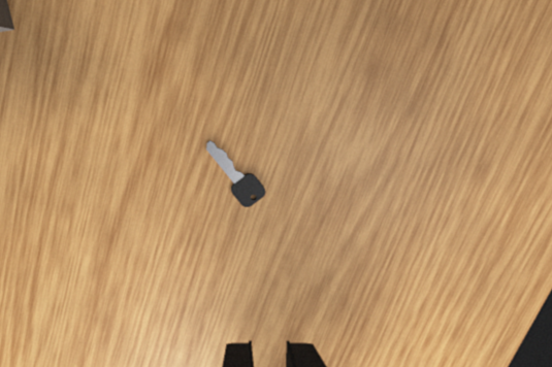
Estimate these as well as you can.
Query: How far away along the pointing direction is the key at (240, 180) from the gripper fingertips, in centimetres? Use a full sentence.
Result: Depth-wise, along the approach, the key at (240, 180) lies in front of the fingers by 18.2 cm.
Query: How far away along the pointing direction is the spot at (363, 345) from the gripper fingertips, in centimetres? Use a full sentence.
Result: Depth-wise, along the approach, the spot at (363, 345) lies in front of the fingers by 19.5 cm.
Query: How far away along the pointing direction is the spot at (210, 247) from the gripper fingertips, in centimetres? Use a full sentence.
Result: Depth-wise, along the approach, the spot at (210, 247) lies in front of the fingers by 18.9 cm.
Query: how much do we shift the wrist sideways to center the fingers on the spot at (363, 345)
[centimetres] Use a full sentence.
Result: The TCP must translate sideways to align with the spot at (363, 345), by 9.4 cm to the right.
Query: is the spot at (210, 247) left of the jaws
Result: yep
